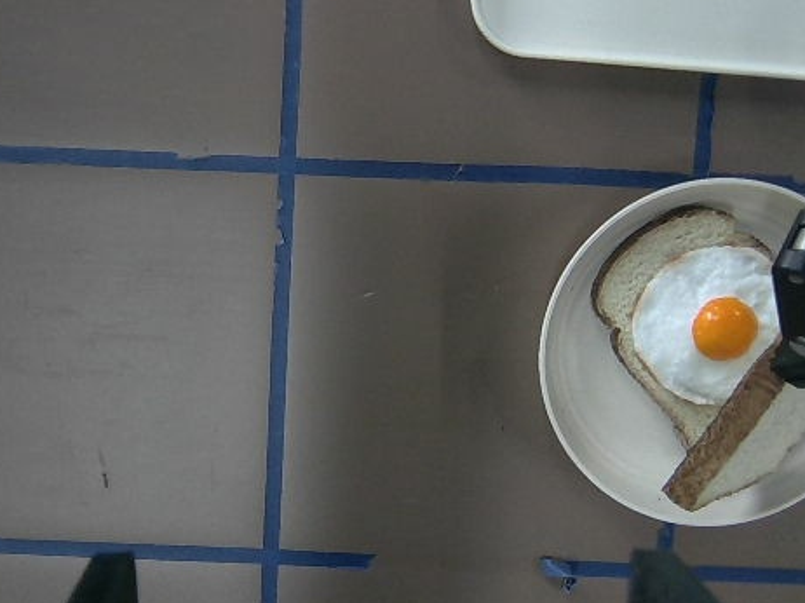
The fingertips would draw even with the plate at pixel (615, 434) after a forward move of 31.5 cm.
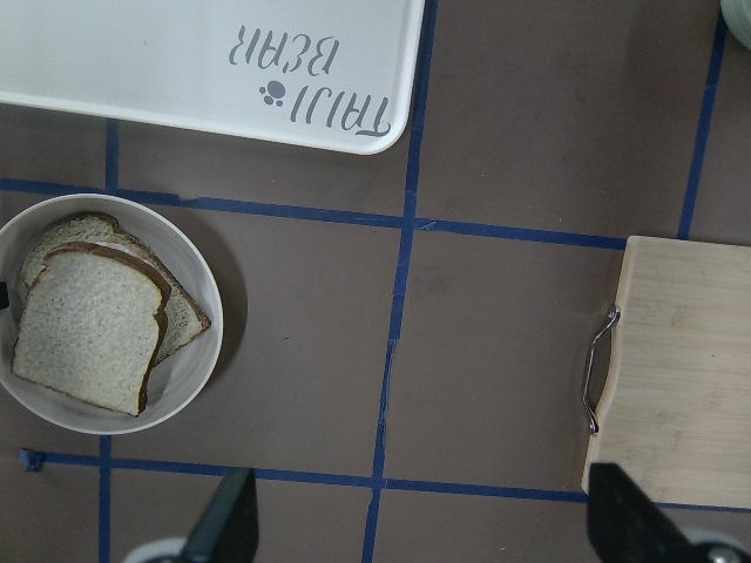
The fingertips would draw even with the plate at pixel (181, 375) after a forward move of 30.5 cm.
